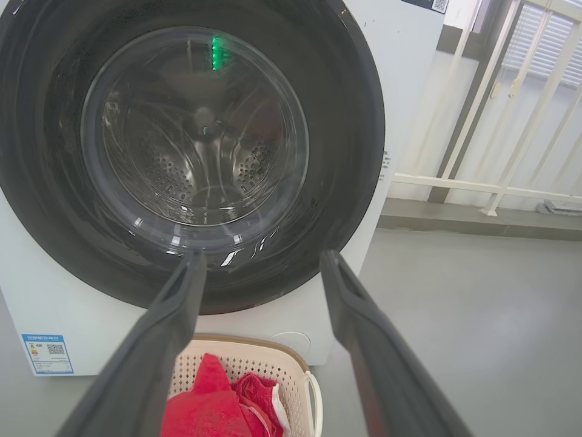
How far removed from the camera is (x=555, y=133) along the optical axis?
1409 mm

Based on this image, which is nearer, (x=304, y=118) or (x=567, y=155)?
(x=304, y=118)

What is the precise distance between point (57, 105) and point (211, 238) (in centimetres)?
26.6

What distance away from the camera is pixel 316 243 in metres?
0.439

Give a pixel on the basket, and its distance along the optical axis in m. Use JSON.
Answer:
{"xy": [262, 349], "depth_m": 0.522}

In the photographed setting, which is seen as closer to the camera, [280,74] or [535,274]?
[280,74]

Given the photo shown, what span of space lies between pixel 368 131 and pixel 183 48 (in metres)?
0.243

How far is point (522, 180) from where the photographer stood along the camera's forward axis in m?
1.542

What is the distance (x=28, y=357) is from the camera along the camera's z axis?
0.473 meters

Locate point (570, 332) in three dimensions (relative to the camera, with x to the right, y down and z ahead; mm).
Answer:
(838, 344, 937)

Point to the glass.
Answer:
[196, 133]

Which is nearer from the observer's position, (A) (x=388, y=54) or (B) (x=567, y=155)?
(A) (x=388, y=54)

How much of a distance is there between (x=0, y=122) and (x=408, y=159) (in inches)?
61.64

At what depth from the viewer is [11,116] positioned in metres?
0.275

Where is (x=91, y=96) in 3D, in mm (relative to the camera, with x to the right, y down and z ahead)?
(-237, -145, 321)

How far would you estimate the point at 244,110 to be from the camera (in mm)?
386

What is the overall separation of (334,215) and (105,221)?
31.9cm

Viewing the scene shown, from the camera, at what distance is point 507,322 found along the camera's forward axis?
0.939 metres

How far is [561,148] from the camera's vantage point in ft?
4.807
